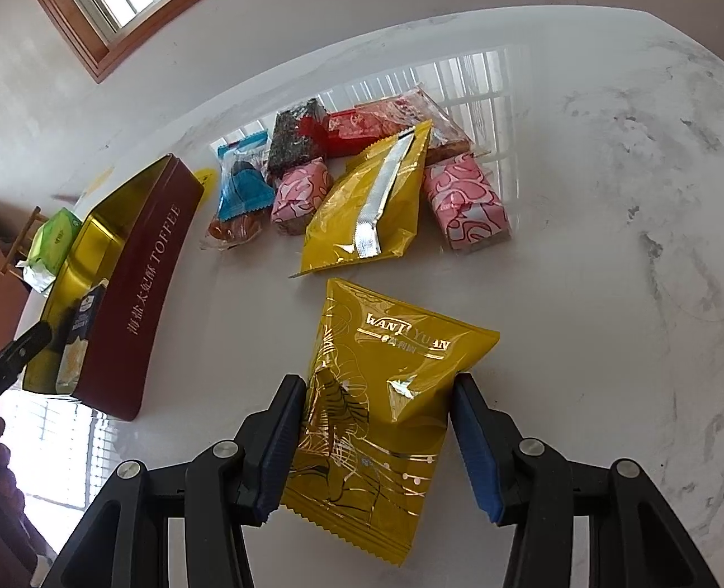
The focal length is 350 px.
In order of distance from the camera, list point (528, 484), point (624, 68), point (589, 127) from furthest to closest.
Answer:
point (624, 68), point (589, 127), point (528, 484)

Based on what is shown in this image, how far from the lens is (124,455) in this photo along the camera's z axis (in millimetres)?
181

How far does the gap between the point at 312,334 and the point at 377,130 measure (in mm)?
145

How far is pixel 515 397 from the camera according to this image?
12.4 cm

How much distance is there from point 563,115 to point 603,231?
0.363ft

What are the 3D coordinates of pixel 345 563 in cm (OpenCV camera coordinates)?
(-0.8, 11.2, 11.1)

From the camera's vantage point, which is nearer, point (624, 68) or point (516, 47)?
point (624, 68)

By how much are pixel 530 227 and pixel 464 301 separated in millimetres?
54

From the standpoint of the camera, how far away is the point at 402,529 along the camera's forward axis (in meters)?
0.095

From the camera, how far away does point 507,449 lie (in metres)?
0.073

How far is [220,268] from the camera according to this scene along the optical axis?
23.0 centimetres

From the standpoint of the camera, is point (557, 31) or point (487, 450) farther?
point (557, 31)

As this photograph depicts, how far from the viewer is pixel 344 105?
0.968ft

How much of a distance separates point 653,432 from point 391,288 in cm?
14.0

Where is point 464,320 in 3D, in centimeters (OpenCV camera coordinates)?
(4.6, 1.2, 14.9)

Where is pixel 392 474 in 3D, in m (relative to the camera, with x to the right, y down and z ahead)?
(0.010, 0.059, 0.102)

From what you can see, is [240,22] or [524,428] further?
[240,22]

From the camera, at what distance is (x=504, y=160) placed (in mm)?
189

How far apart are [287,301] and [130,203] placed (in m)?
0.273

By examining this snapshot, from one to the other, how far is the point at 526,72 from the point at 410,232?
0.227 meters

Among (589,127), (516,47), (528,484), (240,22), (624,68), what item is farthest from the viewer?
(240,22)

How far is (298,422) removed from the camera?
0.344ft

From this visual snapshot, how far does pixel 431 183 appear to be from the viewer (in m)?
0.163
